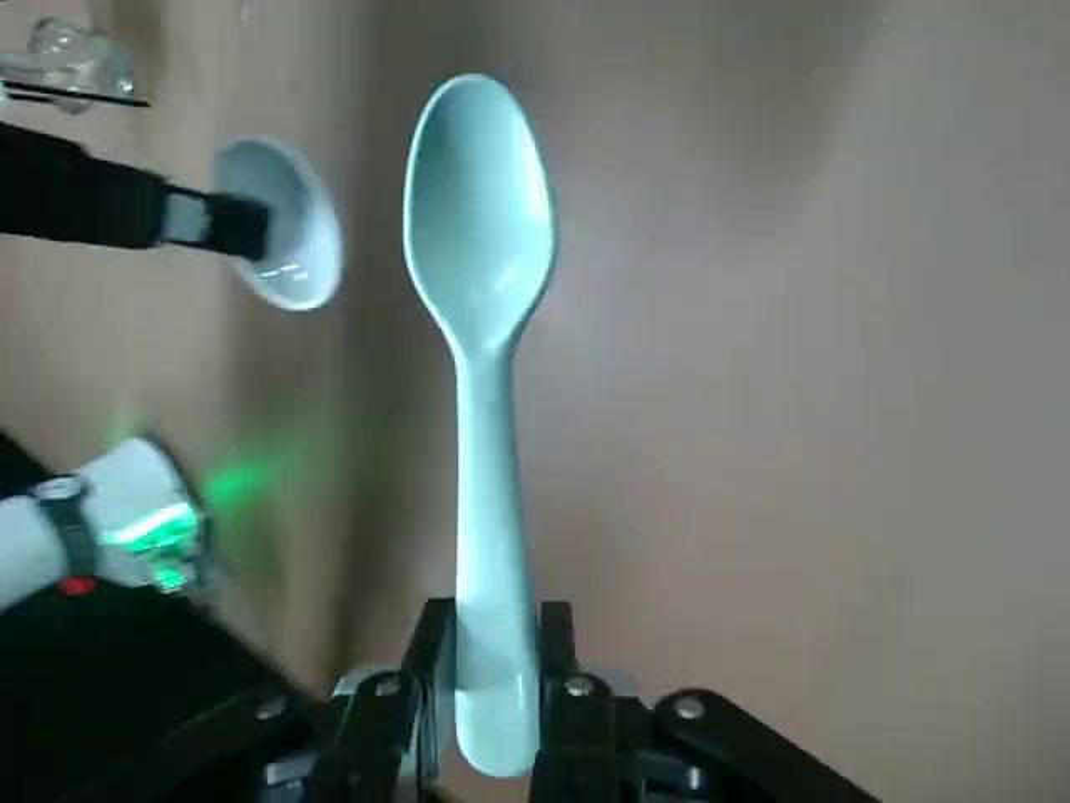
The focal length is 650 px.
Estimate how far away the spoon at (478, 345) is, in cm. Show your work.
Real span ≈ 14.7 cm
Endpoints: (478, 76), (478, 770)
Span in the image = 770 - 76 = 694 px
Distance = focal length × real span / span in the image = 650 × 14.7 / 694 = 13.8 cm
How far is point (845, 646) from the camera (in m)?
0.43
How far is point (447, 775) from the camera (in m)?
0.77
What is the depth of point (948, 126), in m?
0.30
